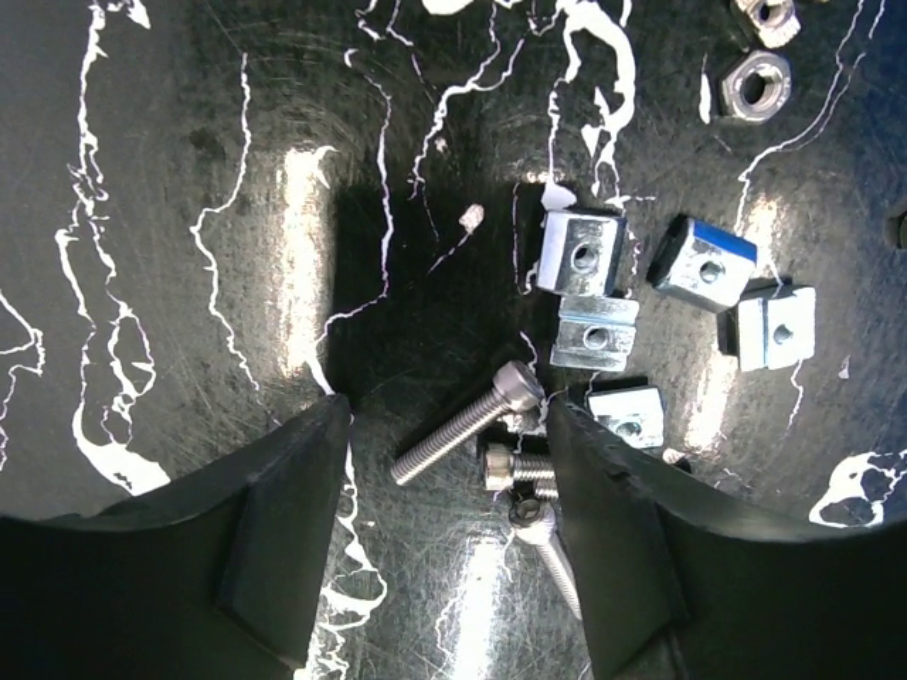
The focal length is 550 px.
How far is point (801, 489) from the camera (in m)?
0.165
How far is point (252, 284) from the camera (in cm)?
13.9
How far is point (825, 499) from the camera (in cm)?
16.6
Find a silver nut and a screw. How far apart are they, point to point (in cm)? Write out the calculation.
Silver nut: at (757, 84), depth ≈ 12.3 cm
Screw: at (515, 390), depth ≈ 14.3 cm
Gap in the image plane ≈ 8.8 cm
Depth gap = 14.3 - 12.3 = 2.0 cm
Distance = √(gap in the image plane² + depth gap²) = √(8.8² + 2.0²) = 9.0 cm
